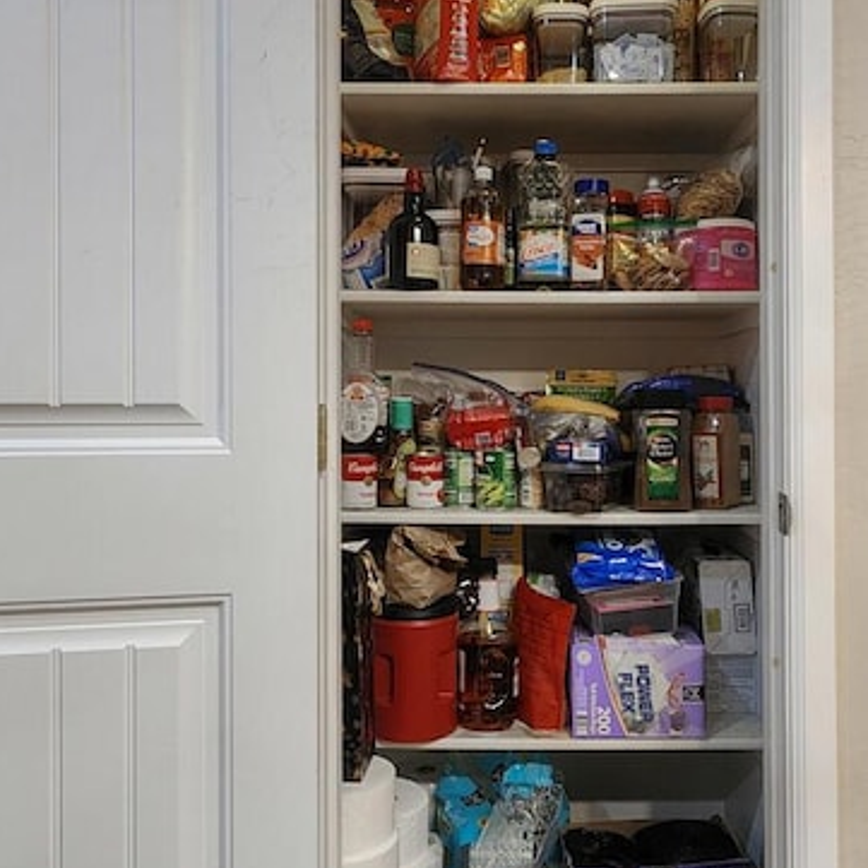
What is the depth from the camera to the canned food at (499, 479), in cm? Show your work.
Opposite edges: (496, 447), (496, 510)
Physical span across the view ≈ 12.3 cm
Span in the image = 510 - 447 = 63 px
Focal length ≈ 840 px
Depth = focal length · physical span / span in the image = 840 · 12.3 / 63 = 164.0 cm
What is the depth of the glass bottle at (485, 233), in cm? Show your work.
Opposite edges: (482, 160), (482, 290)
Physical span across the view ≈ 24.8 cm
Span in the image = 290 - 160 = 130 px
Depth = focal length · physical span / span in the image = 840 · 24.8 / 130 = 160.2 cm
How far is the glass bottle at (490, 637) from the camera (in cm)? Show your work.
Opposite edges: (487, 562), (487, 732)
Physical span across the view ≈ 33.5 cm
Span in the image = 732 - 562 = 170 px
Depth = focal length · physical span / span in the image = 840 · 33.5 / 170 = 165.5 cm
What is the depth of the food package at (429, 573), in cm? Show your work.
Opposite edges: (423, 527), (423, 610)
Physical span across the view ≈ 16.1 cm
Span in the image = 610 - 527 = 83 px
Depth = focal length · physical span / span in the image = 840 · 16.1 / 83 = 162.9 cm
